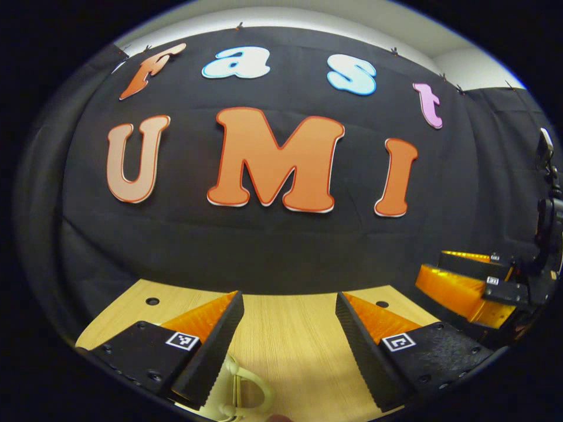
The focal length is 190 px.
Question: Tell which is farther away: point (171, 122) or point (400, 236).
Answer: Point (400, 236).

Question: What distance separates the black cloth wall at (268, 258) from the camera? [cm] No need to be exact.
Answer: Around 59 centimetres.

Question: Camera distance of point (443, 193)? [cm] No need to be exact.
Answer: Around 54 centimetres.

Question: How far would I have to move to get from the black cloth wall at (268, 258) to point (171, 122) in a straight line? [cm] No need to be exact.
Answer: Around 59 centimetres.

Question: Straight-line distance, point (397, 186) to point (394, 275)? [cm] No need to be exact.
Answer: Around 42 centimetres.

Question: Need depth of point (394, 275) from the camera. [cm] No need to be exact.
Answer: Around 64 centimetres.

